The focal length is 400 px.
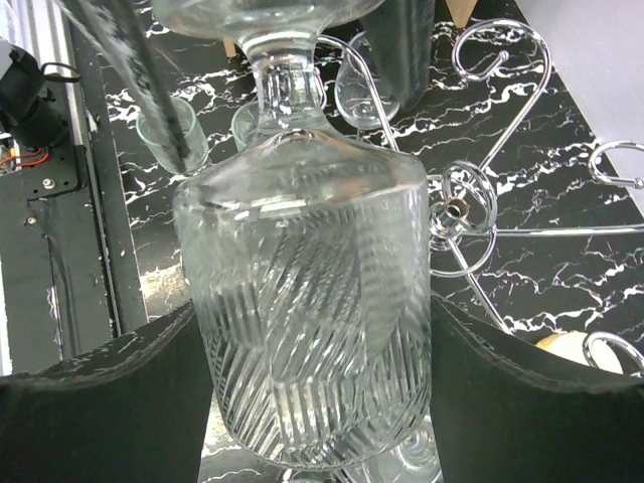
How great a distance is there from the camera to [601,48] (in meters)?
0.56

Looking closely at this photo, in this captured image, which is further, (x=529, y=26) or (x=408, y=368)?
(x=529, y=26)

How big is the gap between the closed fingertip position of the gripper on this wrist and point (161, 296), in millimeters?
415

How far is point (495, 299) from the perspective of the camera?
0.52 meters

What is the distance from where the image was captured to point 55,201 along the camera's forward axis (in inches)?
20.91

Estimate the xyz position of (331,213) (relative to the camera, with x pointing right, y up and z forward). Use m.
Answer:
(0.001, 0.007, 0.086)

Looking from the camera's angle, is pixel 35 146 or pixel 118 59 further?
pixel 35 146

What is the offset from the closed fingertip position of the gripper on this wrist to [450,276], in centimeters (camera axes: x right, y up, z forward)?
(16.8, -2.1, 37.8)

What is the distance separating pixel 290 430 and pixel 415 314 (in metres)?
0.04

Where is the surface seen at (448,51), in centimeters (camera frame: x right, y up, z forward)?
(20.2, 32.1, 64.6)

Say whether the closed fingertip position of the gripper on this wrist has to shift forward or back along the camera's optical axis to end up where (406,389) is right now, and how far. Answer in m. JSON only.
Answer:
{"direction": "back", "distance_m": 0.049}

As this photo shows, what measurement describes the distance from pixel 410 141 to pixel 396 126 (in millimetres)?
32

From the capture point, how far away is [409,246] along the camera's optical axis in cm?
9.6

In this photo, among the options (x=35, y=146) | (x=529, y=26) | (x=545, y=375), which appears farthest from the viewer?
(x=529, y=26)

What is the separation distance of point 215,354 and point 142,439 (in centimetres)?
3.0

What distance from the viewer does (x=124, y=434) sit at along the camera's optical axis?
0.06 m

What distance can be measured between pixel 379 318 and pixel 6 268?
1.922ft

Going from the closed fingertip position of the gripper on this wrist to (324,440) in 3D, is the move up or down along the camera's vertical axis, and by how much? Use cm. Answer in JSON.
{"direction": "down", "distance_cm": 2.8}

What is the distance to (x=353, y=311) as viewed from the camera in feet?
0.30

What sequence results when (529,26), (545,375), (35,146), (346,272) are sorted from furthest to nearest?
(529,26) > (35,146) > (346,272) > (545,375)

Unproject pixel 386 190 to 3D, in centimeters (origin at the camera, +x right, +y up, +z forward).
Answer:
(1.4, 1.3, 9.1)

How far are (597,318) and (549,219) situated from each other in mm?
147

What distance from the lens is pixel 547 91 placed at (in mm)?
632

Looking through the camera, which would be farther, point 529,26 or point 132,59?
point 529,26

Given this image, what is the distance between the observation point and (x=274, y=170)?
91mm

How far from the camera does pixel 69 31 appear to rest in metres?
0.63

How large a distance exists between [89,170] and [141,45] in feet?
1.83
